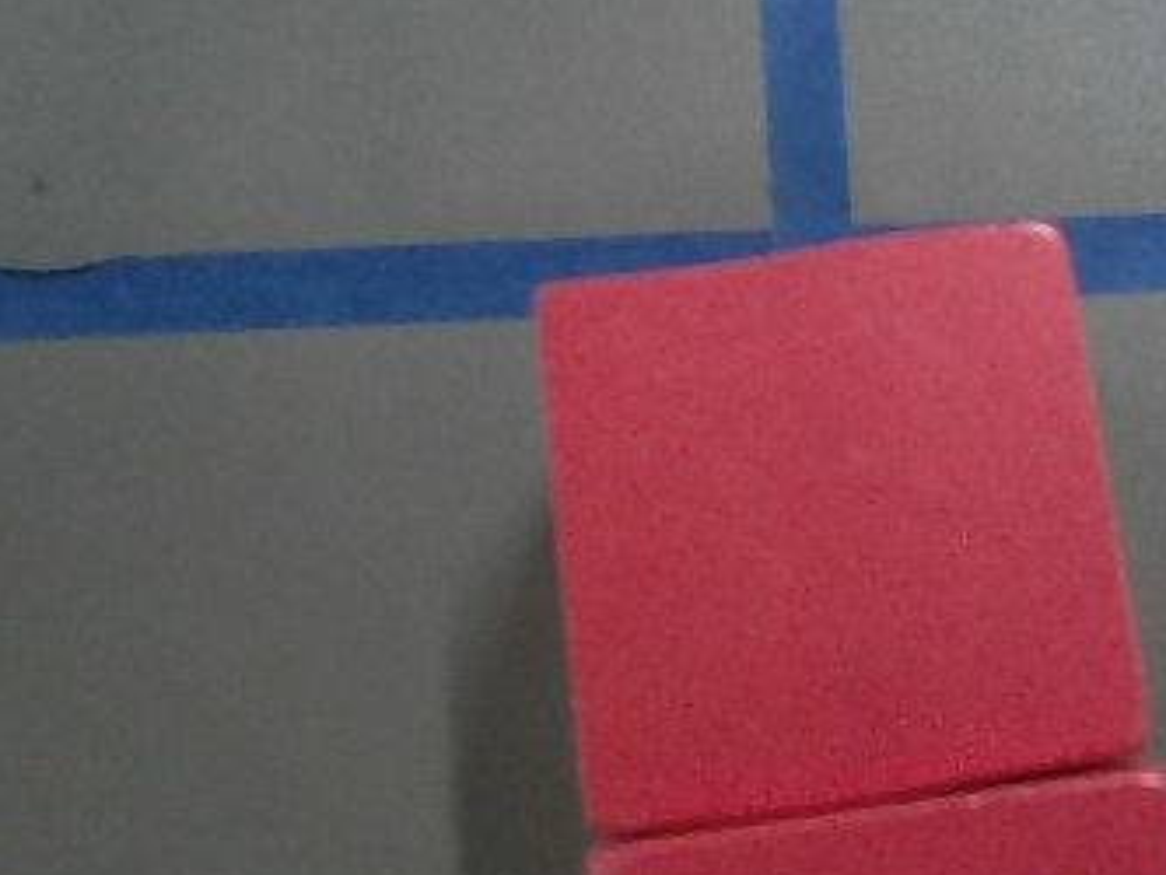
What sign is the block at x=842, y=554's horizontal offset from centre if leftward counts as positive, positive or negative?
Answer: negative
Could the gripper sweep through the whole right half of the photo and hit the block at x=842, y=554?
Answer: yes
